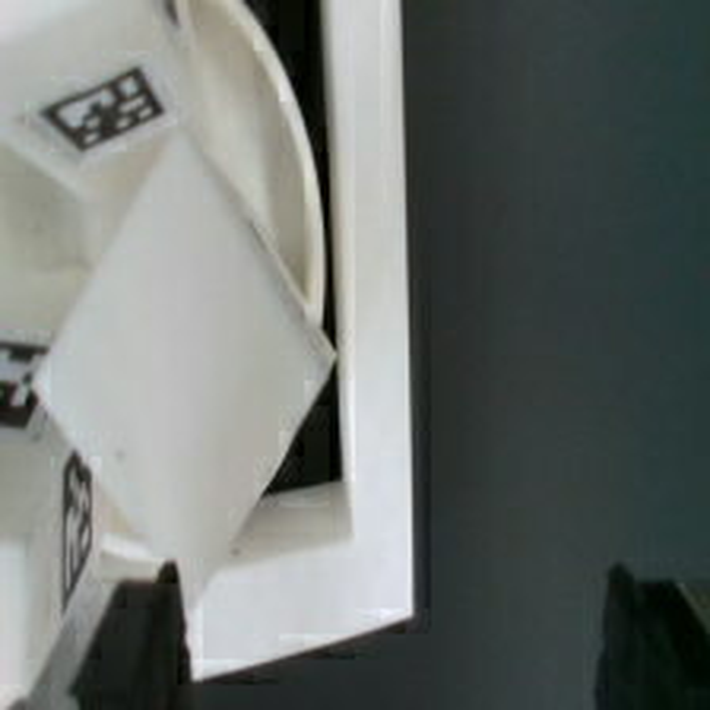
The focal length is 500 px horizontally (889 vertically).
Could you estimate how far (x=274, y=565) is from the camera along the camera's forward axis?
0.160 metres

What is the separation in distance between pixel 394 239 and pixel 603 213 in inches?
3.76

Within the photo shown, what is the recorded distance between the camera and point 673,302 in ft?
0.678

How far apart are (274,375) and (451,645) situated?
5.75 inches

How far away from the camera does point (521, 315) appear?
7.72 inches

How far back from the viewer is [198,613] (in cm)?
15.7

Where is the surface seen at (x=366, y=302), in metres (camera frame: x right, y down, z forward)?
(0.002, -0.008, 0.154)

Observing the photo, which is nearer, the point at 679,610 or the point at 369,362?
the point at 679,610

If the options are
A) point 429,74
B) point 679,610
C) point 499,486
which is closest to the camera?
point 679,610

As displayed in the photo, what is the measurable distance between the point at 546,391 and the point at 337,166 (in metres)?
0.106

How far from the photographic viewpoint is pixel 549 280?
0.644 ft

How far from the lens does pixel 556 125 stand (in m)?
0.188

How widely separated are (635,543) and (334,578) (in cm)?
14.0

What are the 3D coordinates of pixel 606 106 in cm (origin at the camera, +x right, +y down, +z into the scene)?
(9.4, -5.2, 19.1)

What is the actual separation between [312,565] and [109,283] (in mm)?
93

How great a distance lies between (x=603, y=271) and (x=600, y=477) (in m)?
0.049

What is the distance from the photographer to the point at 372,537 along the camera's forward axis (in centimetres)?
16.5

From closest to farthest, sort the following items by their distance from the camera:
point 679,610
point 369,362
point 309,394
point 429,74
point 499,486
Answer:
1. point 679,610
2. point 309,394
3. point 369,362
4. point 429,74
5. point 499,486

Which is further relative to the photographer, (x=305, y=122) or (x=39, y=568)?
(x=305, y=122)

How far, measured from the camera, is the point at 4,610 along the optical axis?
8.7cm

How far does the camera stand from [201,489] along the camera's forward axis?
0.091 m

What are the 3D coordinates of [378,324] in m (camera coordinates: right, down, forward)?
(0.006, -0.004, 0.156)

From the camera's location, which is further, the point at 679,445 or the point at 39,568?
the point at 679,445
